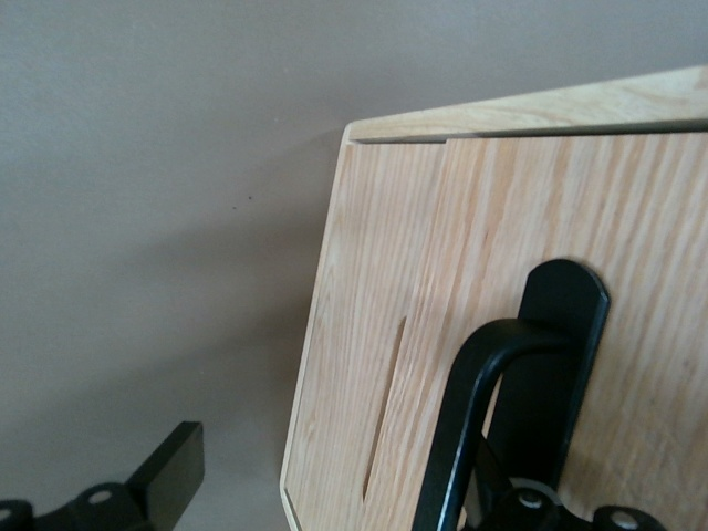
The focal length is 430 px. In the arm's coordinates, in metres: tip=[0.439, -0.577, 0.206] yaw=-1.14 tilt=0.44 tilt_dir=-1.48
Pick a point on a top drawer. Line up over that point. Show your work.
Top drawer: pixel (618, 245)
Spot straight below the gripper: (237, 270)
Error right in the image ≈ 0.073 m
Error up in the image ≈ 0.069 m
Image right, in the arm's axes = (cos(yaw), sin(yaw)) = (cos(-1.14), sin(-1.14)) = (0.418, -0.909)
Image up, in the arm's axes = (-sin(yaw), cos(yaw)) = (0.909, 0.418)
Move = error right * image right + error up * image up = 0.073 * (0.418, -0.909) + 0.069 * (0.909, 0.418) = (0.093, -0.038) m
Target = tip + move = (0.439, -0.577) + (0.093, -0.038) = (0.532, -0.615) m
Length of the move = sqrt(0.093^2 + (-0.038)^2) = 0.100 m
Lined up to begin with (within 0.02 m)? 0.100 >= 0.02, so no
